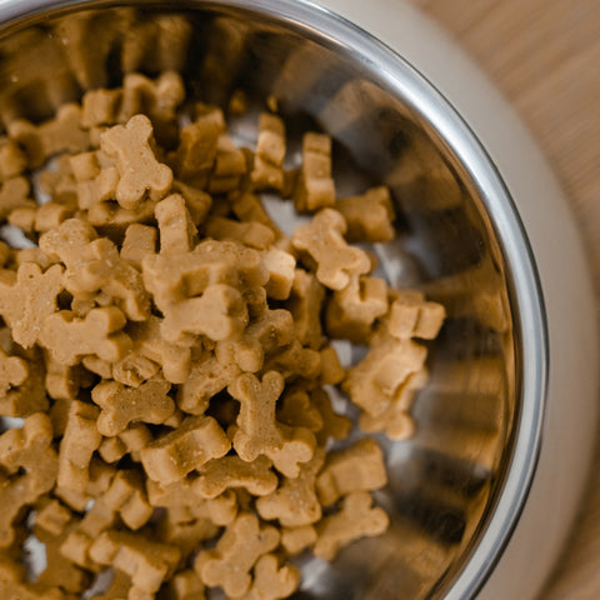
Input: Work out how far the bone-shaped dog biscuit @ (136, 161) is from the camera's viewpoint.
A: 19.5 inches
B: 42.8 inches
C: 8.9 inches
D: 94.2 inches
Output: C
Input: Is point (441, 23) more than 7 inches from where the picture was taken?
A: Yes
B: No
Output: A
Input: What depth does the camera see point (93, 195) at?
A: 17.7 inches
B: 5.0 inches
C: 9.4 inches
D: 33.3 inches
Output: C
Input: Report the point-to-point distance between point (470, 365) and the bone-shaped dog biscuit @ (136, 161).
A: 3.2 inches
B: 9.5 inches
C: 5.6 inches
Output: A
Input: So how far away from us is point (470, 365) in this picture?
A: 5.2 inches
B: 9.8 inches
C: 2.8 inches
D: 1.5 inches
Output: B
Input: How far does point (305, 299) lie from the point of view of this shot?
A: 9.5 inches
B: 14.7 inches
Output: A
